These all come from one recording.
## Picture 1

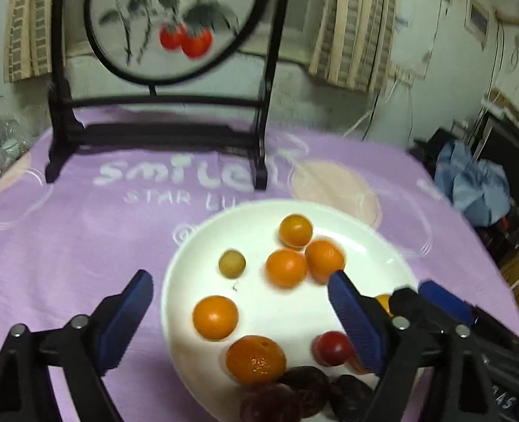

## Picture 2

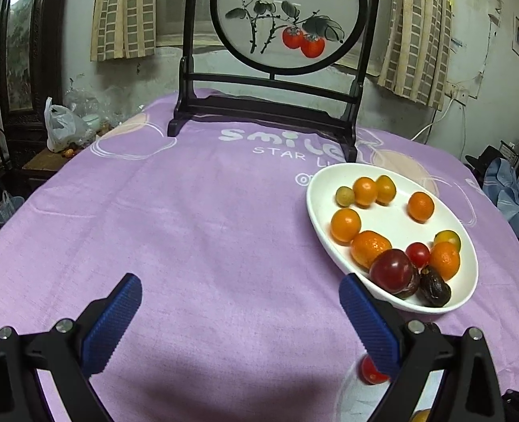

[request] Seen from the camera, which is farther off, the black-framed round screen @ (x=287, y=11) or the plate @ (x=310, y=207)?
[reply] the black-framed round screen
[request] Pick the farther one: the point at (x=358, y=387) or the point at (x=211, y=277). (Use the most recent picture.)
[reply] the point at (x=211, y=277)
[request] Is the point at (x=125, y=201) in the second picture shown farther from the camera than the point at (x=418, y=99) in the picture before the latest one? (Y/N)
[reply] N
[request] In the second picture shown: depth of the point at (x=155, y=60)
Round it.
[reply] 93 cm
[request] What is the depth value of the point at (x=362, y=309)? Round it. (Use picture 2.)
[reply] 9 cm
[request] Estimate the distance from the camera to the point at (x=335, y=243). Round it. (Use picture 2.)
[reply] 26 cm
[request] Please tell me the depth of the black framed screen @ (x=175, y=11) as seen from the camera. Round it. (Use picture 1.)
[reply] 23 cm
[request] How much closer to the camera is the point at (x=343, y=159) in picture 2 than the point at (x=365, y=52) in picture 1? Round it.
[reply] 26 cm
